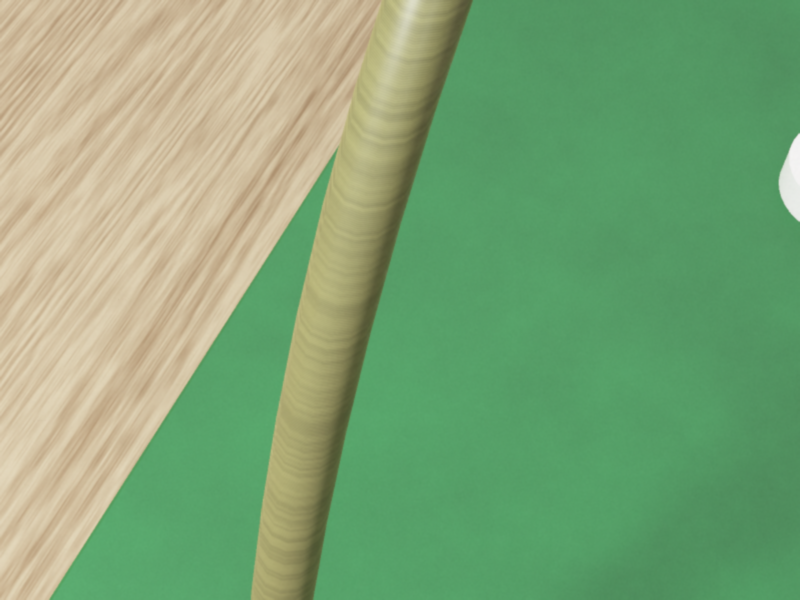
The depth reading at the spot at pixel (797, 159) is 68 centimetres.
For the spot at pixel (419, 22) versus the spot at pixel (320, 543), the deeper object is the spot at pixel (320, 543).
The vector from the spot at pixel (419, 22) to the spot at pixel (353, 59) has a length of 143 centimetres.
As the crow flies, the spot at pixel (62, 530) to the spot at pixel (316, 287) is 111 centimetres.
